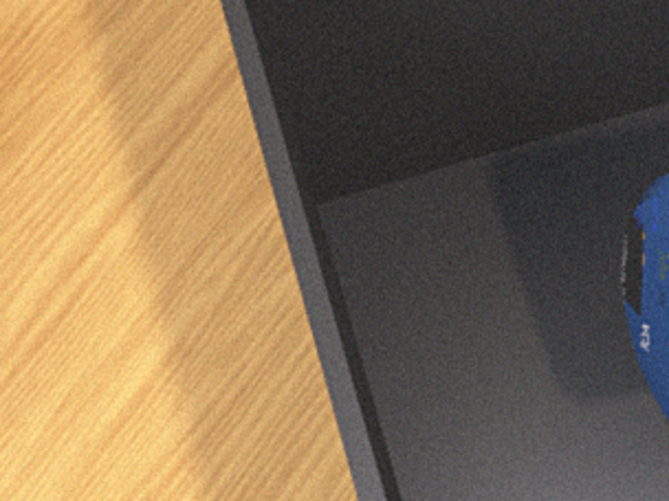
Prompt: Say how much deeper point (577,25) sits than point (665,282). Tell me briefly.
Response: Point (577,25) is 70 mm farther back.

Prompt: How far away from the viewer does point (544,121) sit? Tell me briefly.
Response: 508 mm, roughly.

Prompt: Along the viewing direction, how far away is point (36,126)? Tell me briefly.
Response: The depth is 555 mm.

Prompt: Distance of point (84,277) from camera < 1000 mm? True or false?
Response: True

